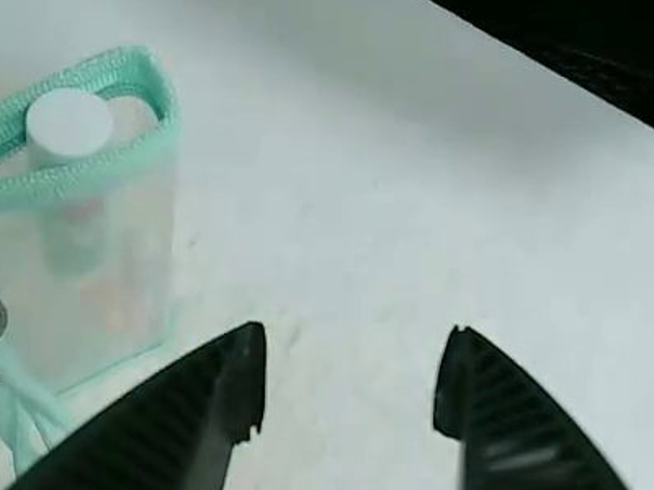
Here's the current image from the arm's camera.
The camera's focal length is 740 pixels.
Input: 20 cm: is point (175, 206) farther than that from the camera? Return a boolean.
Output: True
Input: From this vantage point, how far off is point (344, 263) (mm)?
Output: Approx. 403 mm
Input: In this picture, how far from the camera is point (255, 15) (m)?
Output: Approx. 0.459 m
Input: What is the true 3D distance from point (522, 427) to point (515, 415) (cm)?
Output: Approx. 0.3 cm
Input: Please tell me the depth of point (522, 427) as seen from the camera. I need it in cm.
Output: Approx. 10.6 cm
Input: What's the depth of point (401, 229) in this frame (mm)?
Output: Approx. 419 mm
